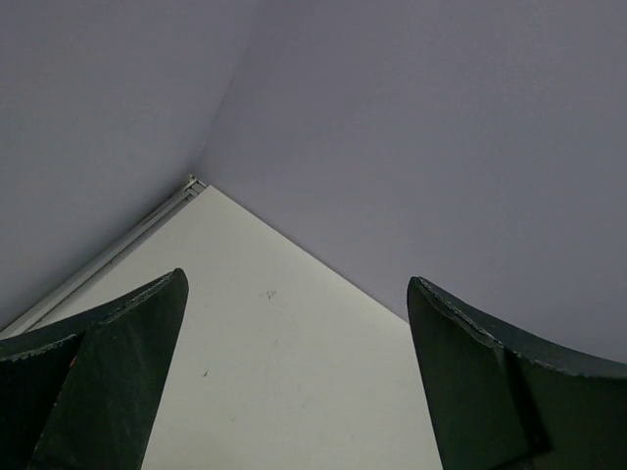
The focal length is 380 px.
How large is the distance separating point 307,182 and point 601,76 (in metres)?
0.512

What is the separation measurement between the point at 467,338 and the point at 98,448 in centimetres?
9.2

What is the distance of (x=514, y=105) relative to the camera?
60.8 cm

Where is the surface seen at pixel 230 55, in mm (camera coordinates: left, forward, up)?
(136, 638, 305)

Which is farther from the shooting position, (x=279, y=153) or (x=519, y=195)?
(x=279, y=153)

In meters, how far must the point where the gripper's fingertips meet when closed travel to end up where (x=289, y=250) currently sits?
0.721

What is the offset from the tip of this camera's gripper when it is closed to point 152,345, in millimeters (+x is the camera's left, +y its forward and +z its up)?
(43, -32, -15)

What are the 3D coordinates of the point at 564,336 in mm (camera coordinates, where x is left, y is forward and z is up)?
(-553, 830, -216)

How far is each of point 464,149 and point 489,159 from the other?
0.151ft

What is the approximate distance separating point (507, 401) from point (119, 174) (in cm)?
58.3

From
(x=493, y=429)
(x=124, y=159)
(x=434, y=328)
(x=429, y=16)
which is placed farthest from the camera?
(x=429, y=16)

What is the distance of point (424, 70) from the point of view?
61.9cm

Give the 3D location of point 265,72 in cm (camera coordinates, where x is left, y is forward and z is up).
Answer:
(8.4, 69.6, 30.0)

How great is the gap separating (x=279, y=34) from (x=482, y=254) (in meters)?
0.567

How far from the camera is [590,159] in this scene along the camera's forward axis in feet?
2.038

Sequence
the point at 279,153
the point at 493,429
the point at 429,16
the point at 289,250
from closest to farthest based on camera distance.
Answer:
the point at 493,429, the point at 429,16, the point at 279,153, the point at 289,250

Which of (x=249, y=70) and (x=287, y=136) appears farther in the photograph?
(x=287, y=136)

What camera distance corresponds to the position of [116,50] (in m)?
0.373

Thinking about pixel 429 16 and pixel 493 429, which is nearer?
pixel 493 429

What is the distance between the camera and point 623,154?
0.602 meters

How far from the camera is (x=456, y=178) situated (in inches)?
27.74

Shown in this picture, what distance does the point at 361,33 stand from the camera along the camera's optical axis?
61.6 cm

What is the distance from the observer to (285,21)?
25.10 inches

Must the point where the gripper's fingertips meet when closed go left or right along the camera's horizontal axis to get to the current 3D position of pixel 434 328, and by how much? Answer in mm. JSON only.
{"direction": "right", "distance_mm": 43}

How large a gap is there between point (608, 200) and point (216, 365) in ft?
2.341

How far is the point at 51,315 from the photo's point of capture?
0.534 m

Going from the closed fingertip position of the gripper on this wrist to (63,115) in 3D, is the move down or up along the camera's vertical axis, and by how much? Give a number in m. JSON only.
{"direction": "up", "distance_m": 0.135}
